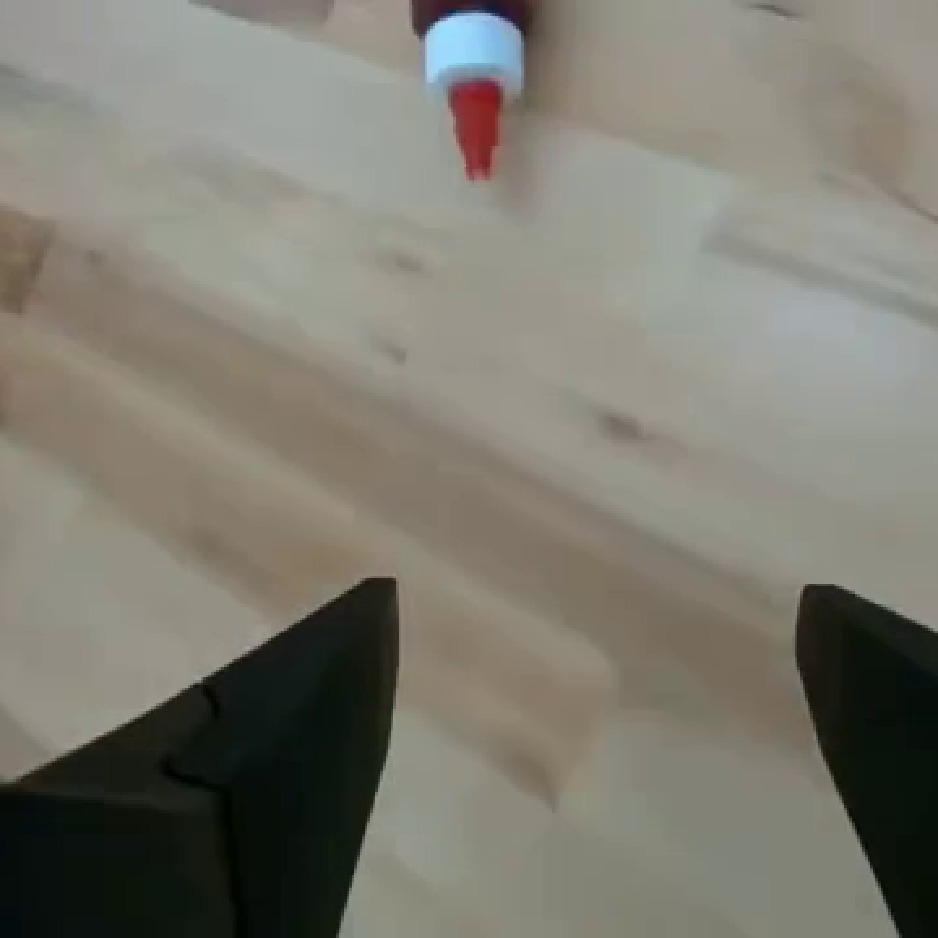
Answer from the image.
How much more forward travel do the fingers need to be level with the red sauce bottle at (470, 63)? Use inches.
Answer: 6in
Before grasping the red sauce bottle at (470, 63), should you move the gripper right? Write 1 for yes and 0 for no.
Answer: 0
